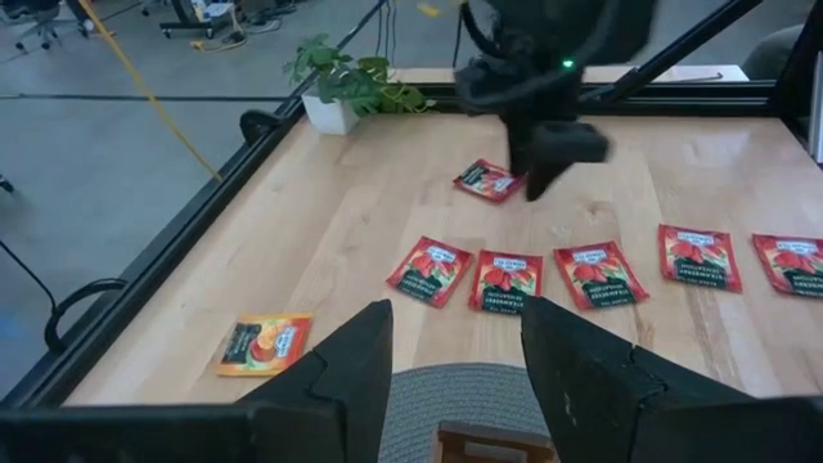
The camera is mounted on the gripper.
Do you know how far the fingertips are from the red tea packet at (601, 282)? approx 336 mm
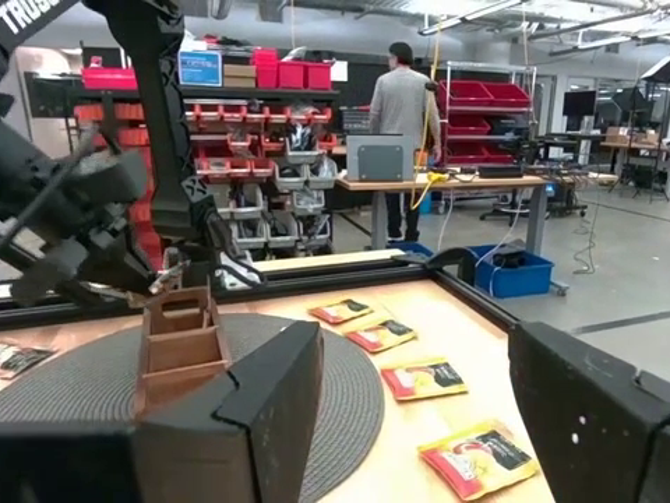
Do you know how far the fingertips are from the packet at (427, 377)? approx 378 mm
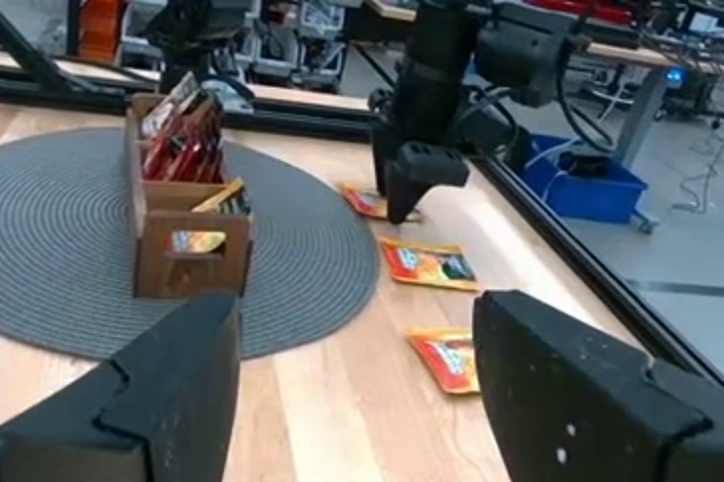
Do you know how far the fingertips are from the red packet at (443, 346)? approx 361 mm
